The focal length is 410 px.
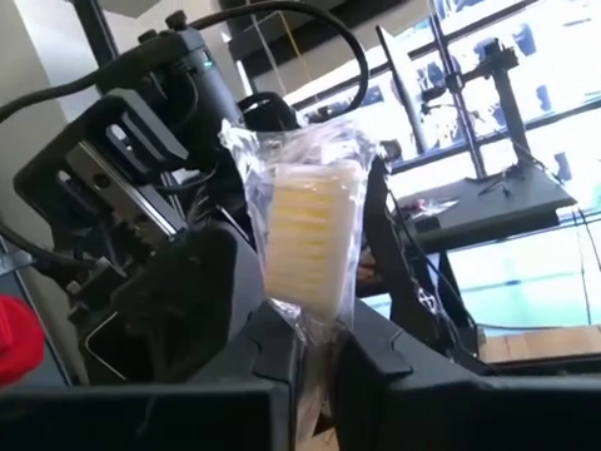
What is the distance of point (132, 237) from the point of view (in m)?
0.150

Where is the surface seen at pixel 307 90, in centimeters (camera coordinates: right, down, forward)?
(5.2, -114.7, 346.0)

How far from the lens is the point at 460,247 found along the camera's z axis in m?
0.965

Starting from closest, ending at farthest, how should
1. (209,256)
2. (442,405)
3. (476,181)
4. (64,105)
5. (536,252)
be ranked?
(442,405) < (209,256) < (476,181) < (64,105) < (536,252)

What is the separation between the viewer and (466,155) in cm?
311.7

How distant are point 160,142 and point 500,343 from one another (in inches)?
28.80

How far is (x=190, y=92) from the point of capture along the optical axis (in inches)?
7.63

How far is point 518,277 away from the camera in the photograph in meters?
2.783

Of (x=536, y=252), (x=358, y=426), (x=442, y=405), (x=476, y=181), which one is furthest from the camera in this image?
(x=536, y=252)

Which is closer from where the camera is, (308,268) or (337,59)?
(308,268)

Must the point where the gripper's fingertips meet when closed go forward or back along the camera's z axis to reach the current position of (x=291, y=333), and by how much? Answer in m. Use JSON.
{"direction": "back", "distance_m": 0.036}

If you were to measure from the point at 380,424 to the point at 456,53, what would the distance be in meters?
3.525

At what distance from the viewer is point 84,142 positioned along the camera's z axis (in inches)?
5.37

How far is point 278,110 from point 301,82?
340.0cm

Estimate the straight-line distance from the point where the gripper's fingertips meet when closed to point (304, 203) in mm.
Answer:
37

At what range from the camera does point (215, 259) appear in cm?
13.4

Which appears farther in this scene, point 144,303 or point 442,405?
point 144,303

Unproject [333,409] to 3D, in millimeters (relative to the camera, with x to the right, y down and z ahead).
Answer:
(7, 39, 86)

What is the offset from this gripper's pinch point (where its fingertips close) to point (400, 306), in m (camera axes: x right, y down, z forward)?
(0.143, 0.101, 0.501)

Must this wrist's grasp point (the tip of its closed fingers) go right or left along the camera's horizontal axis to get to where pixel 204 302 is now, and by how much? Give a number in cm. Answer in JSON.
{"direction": "left", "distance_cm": 3.6}

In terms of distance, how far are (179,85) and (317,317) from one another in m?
0.154

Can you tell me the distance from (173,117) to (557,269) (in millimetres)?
3028

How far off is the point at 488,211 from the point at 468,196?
19.5 centimetres

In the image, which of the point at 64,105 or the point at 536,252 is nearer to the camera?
the point at 64,105

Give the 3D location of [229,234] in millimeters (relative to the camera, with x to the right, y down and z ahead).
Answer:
(-24, 3, 134)

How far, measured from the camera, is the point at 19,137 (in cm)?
280.4

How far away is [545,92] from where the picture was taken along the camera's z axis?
9.933 ft
